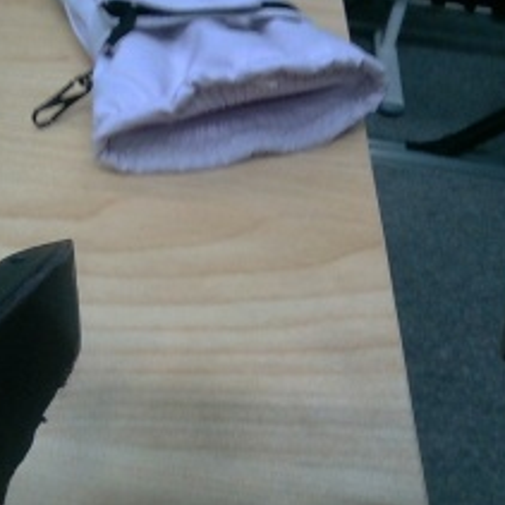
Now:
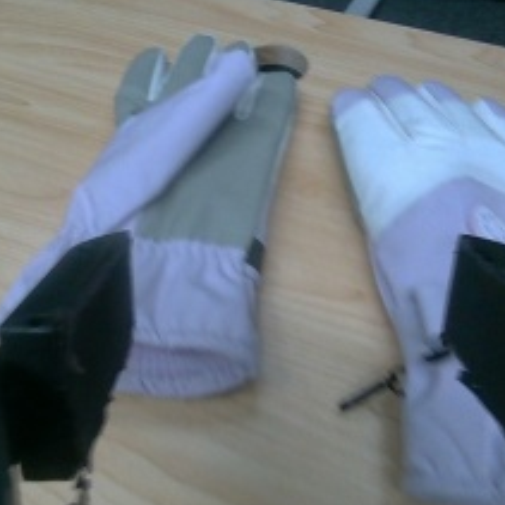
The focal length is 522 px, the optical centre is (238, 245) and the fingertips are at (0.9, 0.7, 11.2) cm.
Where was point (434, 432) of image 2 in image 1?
[115, 81]
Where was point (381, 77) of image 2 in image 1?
out of view
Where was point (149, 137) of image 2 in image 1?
out of view
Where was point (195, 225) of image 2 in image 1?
out of view
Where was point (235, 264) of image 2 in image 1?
out of view
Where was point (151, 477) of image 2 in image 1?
out of view
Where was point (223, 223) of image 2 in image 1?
out of view
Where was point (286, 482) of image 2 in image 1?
out of view
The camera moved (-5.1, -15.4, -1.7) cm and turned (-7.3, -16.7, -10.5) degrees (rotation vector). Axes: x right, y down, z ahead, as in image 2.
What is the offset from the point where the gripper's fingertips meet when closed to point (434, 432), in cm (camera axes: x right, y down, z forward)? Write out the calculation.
In image 1: (115, 81)
Lens distortion: small
Corrected for the turn = (115, 81) rotated by (7.3, 16.7, 10.5) degrees = (306, 1)
Parallax in y = 1 - 432 = -431 px
Pixels from centre = 1 - 245 = -244 px
Depth = (focal length * move down - pixels from centre * move ahead) / parallax = (522 * (-15.4) - (-244) * (-1.7)) / (-431) = (-8038.8 - 414.8) / (-431) = -8453.6 / (-431) = 19.6 cm
Right of the camera = (x - centre x) * depth / focal length = (434 - 238) * 19.6 / 522 = 7.4 cm
Down from the camera = (y - centre y) * depth / focal length = (432 - 245) * 19.6 / 522 = 7.0 cm
Offset = (right, down, depth) - fingertips = (7.4, 7.0, 19.6) - (0.9, 0.7, 11.2) = (6.5, 6.3, 8.4) cm
Between the fingers? no
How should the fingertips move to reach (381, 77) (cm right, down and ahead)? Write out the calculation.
In image 1: out of view, so can't triangulate
Depth by eye ≈ 33.0 cm
Right of the camera = (x - centre x) * depth / focal length = (381 - 238) * 33.0 / 522 = 9.0 cm
Down from the camera = (y - centre y) * depth / focal length = (77 - 245) * 33.0 / 522 = -10.6 cm
Offset = (right, down, depth) - fingertips = (9.0, -10.6, 33.0) - (0.9, 0.7, 11.2) = (8.1, -11.3, 21.8) cm
Between the fingers? no
